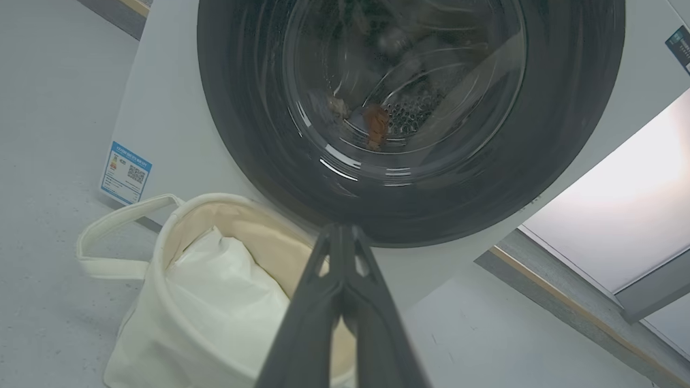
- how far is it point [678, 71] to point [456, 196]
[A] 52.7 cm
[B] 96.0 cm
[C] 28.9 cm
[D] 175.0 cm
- [C]
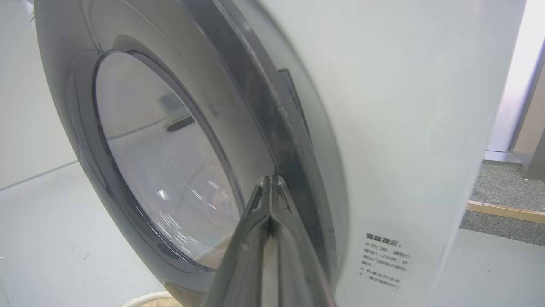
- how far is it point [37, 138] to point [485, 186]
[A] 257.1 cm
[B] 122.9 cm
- [A]
